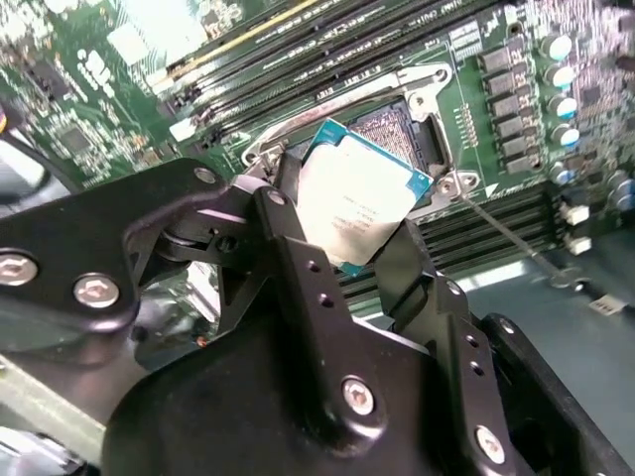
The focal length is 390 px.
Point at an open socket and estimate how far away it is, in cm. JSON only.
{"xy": [390, 121], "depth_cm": 17.9}
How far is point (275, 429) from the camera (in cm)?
6.1
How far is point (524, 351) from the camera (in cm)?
11.1
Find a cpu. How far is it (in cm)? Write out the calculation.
Position in the image: (361, 198)
Endpoints: (299, 171), (395, 229)
Apparent size = √((395 - 299)² + (229 - 171)²) = 112 px
True size ≈ 4.4 cm
Distance from the camera = focal length × true size / apparent size = 390 × 4.4 / 112 = 15.3 cm
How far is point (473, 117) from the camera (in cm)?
18.0
